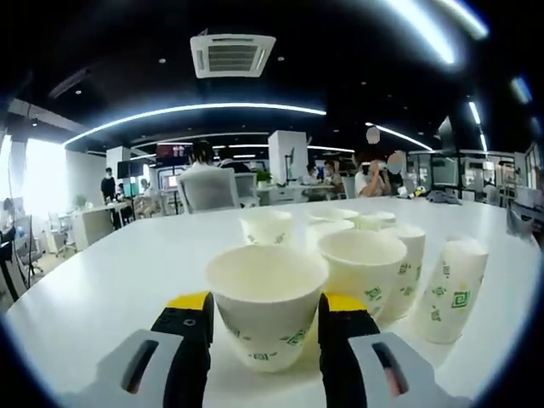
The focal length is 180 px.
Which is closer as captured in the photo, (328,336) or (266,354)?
(328,336)

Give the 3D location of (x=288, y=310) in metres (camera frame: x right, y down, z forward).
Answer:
(0.009, 0.046, 0.075)

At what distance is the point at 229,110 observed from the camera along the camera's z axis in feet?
11.653

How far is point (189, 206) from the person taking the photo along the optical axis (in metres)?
1.171

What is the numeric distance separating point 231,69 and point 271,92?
1253 millimetres

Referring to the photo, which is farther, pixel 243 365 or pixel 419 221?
pixel 419 221

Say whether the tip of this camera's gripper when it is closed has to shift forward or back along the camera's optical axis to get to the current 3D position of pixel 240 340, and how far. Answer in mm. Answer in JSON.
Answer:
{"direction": "back", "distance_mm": 37}

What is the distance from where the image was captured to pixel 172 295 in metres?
0.192

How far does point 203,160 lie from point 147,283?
43.68 inches

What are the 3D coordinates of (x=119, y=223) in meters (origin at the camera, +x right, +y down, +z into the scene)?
(-3.296, 0.225, 2.927)

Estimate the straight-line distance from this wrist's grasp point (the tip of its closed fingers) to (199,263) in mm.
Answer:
212

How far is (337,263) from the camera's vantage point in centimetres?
10.1

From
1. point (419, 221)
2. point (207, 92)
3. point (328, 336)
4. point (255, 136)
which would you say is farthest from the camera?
point (255, 136)

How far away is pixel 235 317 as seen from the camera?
0.081 meters

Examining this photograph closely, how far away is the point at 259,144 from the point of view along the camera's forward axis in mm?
5513

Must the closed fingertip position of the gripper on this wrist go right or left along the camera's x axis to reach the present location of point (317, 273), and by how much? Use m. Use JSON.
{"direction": "right", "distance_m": 0.029}

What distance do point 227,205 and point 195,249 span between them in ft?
2.881

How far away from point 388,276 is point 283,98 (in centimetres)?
377.9

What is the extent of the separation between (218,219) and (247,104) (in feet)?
10.975

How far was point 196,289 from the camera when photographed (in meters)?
0.212

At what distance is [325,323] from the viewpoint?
0.241ft

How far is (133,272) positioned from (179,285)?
115 millimetres

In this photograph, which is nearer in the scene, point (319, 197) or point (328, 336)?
point (328, 336)

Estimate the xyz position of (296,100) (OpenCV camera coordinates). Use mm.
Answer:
(547, -2303, 3153)

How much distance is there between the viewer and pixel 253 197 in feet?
6.739

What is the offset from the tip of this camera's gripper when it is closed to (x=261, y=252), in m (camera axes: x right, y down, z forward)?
(-0.003, -0.024, -0.009)

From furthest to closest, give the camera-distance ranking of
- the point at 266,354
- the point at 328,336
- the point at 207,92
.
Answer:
the point at 207,92
the point at 266,354
the point at 328,336
